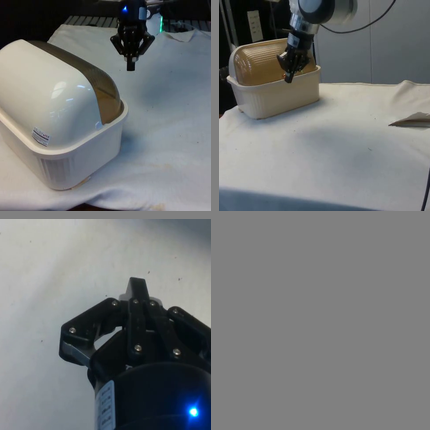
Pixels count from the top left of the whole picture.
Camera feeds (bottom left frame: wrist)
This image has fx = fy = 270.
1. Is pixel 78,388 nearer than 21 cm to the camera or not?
No.
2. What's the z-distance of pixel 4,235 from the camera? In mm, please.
About 414 mm.
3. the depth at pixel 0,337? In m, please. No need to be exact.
About 0.46 m.
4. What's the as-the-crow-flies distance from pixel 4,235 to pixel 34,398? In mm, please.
About 283 mm.
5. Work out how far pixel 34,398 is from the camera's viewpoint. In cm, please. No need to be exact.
About 49 cm.
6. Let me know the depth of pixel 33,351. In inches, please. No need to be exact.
About 18 in.
